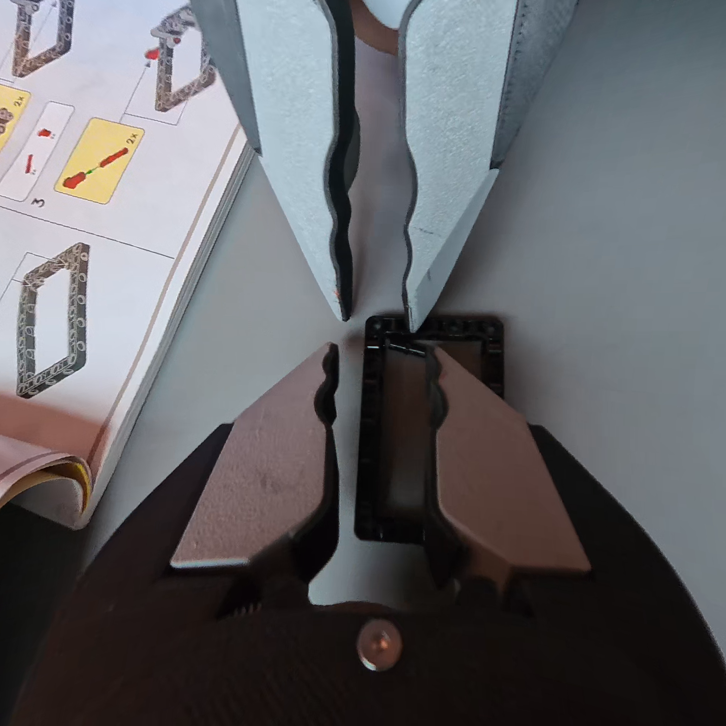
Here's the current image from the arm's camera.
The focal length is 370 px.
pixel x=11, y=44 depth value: 21.5 cm
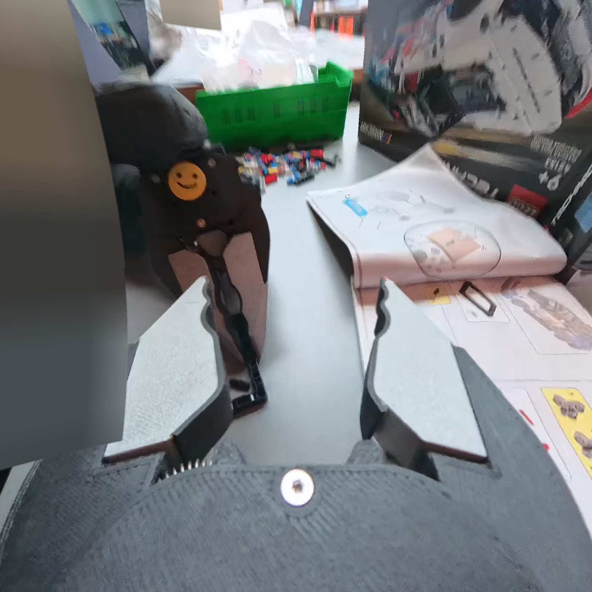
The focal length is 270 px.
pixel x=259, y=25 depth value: 54.3 cm
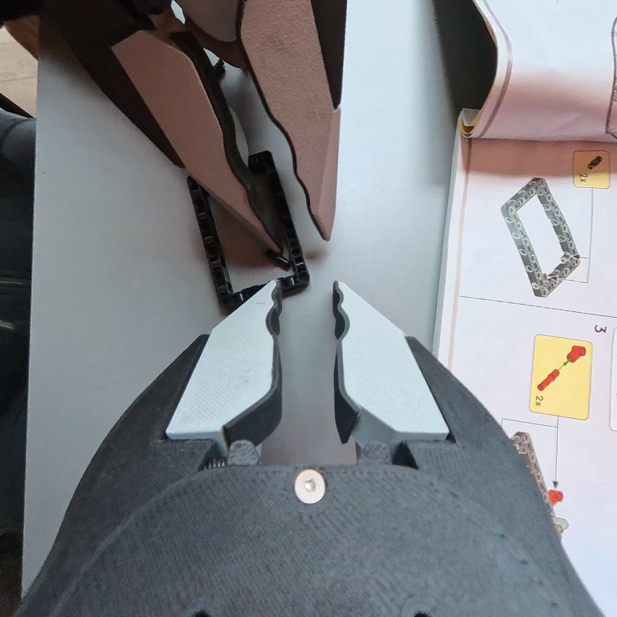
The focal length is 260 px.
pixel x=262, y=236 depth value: 14.4 cm
